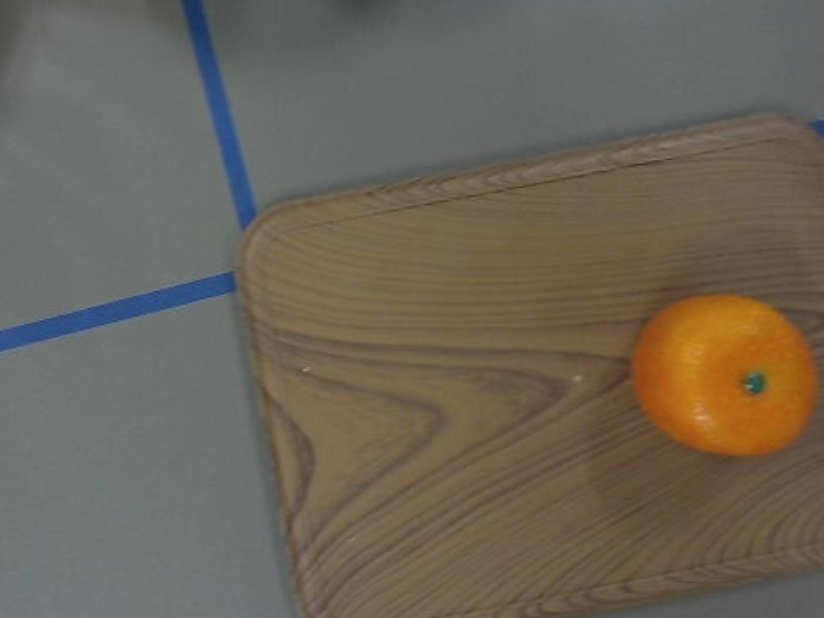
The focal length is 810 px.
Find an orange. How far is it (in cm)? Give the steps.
Pixel: (725, 375)
Edge pixels: (725, 295), (725, 455)
Size in the image = 455 − 295 = 160 px
Actual size ≈ 7.1 cm
Distance = focal length × actual size ÷ size in the image = 810 × 7.1 ÷ 160 = 35.9 cm
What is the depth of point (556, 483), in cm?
37.6
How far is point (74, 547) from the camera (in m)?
0.393
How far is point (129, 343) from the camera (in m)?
0.403
